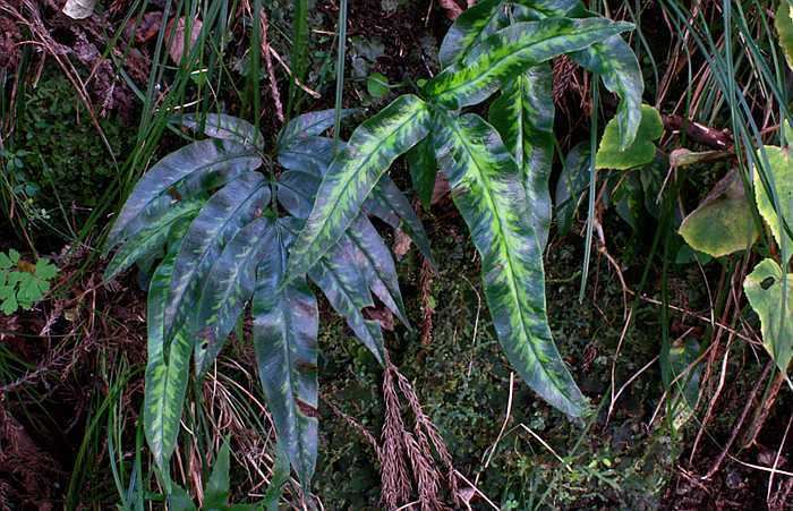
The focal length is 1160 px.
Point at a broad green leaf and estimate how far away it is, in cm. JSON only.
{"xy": [505, 252], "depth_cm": 55.5}
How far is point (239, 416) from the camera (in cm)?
69.8
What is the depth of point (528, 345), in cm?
55.3
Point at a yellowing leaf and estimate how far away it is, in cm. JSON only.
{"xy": [773, 309], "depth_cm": 63.6}
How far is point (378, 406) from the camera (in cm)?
71.8
